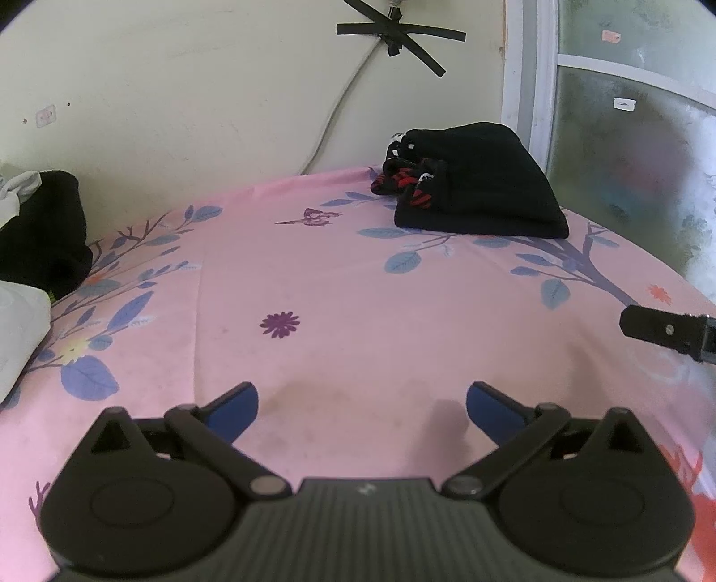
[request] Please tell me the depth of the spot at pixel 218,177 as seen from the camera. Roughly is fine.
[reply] about 41 cm
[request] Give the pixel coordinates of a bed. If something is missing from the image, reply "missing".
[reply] 358,313
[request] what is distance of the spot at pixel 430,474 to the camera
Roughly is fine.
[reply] about 13 cm
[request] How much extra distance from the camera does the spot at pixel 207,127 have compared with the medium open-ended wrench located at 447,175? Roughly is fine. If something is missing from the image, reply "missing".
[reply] missing
